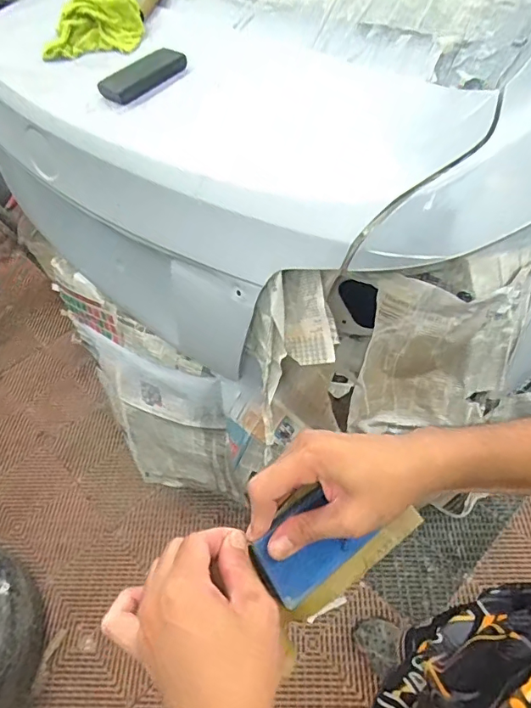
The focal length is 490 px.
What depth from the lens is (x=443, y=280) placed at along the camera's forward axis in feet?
2.179

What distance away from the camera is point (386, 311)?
2.194ft

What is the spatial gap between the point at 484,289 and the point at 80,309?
925 millimetres

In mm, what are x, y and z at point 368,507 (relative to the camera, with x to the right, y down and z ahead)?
(69, 102, 324)

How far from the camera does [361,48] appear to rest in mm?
743

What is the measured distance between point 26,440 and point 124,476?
39.0 cm

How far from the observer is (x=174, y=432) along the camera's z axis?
1125mm

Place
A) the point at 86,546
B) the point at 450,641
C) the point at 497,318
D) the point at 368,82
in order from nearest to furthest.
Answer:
1. the point at 450,641
2. the point at 497,318
3. the point at 368,82
4. the point at 86,546

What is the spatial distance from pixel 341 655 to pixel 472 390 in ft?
2.696

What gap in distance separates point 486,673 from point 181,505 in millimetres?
1213

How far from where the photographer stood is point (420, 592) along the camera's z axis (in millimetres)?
1261

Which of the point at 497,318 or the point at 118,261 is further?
the point at 118,261

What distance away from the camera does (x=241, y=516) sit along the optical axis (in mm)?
1434

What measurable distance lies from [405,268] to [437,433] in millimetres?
307

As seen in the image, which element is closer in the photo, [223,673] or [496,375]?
[223,673]

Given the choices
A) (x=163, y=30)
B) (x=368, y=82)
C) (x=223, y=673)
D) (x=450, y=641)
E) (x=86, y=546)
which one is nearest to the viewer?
(x=223, y=673)

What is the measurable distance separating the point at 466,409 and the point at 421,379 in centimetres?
8.0

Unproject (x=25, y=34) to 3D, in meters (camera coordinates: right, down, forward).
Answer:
(-0.457, -0.609, 0.929)

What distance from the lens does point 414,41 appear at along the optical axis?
0.727 m

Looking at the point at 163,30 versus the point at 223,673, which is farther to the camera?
the point at 163,30

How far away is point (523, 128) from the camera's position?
2.416 ft

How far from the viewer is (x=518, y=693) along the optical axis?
290mm

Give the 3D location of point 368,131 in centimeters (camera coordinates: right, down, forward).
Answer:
(17.3, -37.5, 81.9)
